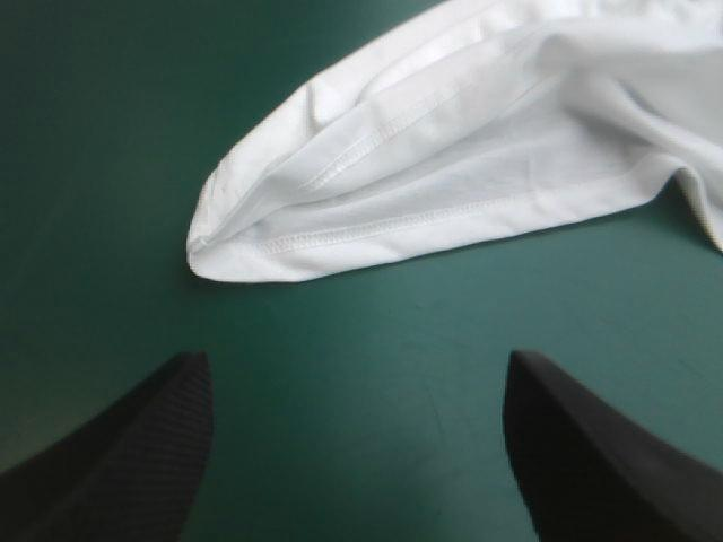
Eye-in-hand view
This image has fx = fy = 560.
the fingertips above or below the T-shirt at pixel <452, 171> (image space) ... below
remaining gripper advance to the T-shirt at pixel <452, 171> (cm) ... 14.0
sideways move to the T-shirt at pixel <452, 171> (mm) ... 42 to the right
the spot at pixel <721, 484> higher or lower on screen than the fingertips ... lower
